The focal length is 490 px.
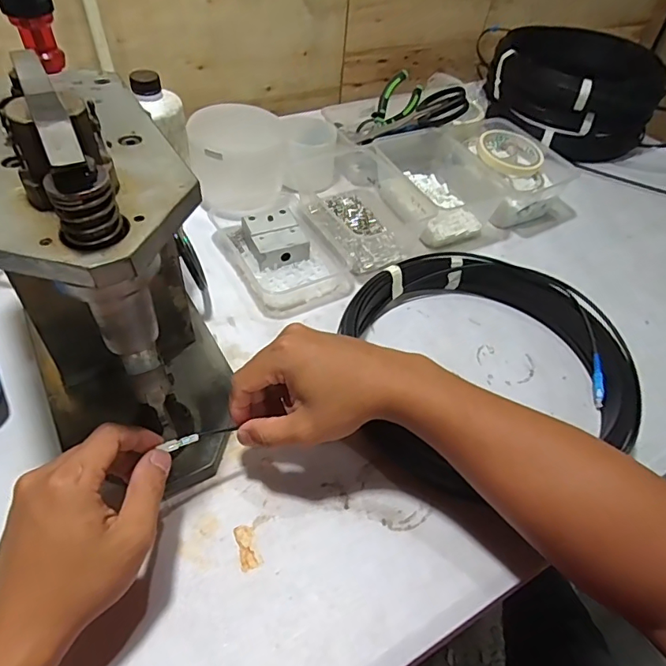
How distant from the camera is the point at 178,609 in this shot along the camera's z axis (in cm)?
33.7

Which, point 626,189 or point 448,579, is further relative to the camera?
point 626,189

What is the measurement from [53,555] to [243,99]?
2.786ft

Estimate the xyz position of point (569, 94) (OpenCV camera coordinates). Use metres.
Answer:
(0.356, -0.360, 0.735)

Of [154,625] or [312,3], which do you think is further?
[312,3]

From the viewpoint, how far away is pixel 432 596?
351 mm

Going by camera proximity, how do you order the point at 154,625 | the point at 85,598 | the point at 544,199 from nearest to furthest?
the point at 85,598 → the point at 154,625 → the point at 544,199

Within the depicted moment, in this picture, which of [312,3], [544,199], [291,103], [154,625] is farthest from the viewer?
[291,103]

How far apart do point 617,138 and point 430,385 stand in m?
0.666

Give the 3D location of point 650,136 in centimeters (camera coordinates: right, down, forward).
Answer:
(56.0, -34.6, 85.9)

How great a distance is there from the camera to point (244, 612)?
33.8cm

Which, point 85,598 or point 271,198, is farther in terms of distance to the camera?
point 271,198

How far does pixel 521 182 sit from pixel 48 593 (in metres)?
0.660

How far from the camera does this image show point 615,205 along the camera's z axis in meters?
0.722

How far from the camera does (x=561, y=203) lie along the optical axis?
71.3cm

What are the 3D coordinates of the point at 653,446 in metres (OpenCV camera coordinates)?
(0.300, 0.106, 0.456)

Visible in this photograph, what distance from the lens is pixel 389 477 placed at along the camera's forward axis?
414mm

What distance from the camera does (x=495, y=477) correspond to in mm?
322

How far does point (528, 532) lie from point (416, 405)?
0.366 feet

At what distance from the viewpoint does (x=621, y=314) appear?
0.566 meters

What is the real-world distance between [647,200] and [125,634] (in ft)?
2.768

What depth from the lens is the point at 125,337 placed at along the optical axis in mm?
309

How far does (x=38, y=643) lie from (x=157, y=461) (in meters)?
0.114
